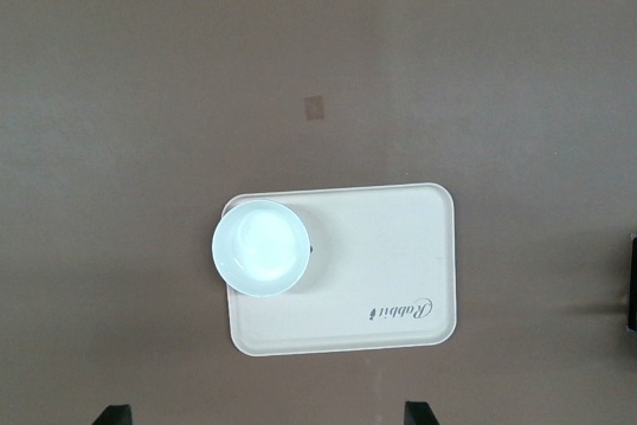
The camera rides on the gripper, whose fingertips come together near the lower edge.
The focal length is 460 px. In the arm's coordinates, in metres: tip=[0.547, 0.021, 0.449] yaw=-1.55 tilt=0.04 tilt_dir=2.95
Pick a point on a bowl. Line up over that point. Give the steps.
Bowl: pixel (261, 242)
Spot straight below the gripper: (294, 245)
Gap right in the image ≈ -0.044 m
Gap up in the image ≈ 0.004 m
Image right, in the arm's axes = (cos(yaw), sin(yaw)) = (cos(-1.55), sin(-1.55)) = (0.021, -1.000)
Image up, in the arm's axes = (-sin(yaw), cos(yaw)) = (1.000, 0.021)
Move = gap right * image right + gap up * image up = -0.044 * (0.021, -1.000) + 0.004 * (1.000, 0.021) = (0.003, 0.044) m
Target = tip + move = (0.547, 0.021) + (0.003, 0.044) = (0.550, 0.065) m
Distance to move = sqrt(0.003^2 + 0.044^2) = 0.044 m
Lined up already (within 0.02 m)? 0.044 >= 0.02, so no
